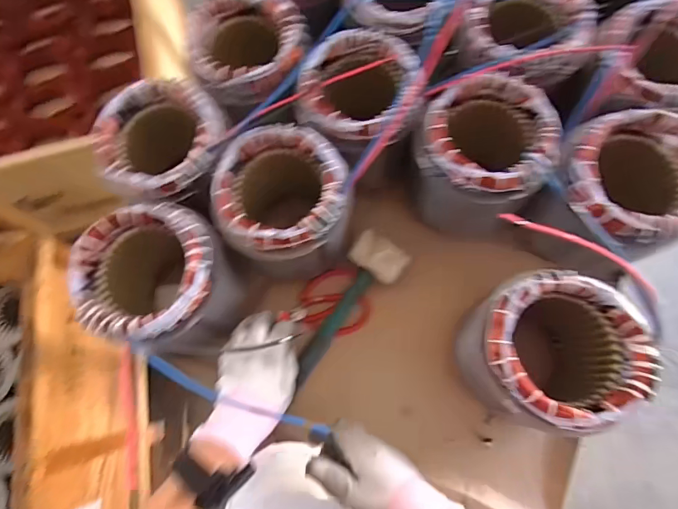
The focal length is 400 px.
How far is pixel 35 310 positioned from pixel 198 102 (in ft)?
1.834

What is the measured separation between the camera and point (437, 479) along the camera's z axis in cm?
49.2

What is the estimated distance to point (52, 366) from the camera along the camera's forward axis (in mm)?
783

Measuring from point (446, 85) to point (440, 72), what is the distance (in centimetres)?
4.0

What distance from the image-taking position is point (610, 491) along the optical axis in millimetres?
1136

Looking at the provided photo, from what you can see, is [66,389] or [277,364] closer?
[277,364]

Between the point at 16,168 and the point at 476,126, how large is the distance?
3.878 ft

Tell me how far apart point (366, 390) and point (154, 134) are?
64.7 cm

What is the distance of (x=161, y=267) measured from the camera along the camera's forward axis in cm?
54.2

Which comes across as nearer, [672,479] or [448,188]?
[448,188]

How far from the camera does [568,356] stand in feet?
1.633

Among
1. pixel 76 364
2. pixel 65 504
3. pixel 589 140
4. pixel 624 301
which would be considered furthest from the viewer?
pixel 76 364

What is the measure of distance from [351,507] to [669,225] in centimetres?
39.4

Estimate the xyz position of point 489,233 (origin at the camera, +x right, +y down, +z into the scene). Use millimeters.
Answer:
(198, -28, 532)

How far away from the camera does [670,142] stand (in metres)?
0.428

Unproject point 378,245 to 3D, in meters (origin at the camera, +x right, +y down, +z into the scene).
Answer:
(0.051, -0.012, 0.521)

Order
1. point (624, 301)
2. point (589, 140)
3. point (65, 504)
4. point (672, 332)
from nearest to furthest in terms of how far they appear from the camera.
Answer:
point (624, 301) < point (589, 140) < point (65, 504) < point (672, 332)

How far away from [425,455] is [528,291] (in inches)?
10.05

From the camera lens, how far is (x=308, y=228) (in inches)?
16.34

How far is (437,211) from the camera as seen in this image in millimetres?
537

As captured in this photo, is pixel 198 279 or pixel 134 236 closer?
pixel 198 279

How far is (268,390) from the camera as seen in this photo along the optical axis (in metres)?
0.400

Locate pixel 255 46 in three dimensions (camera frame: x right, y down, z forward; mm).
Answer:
(-112, -279, 543)
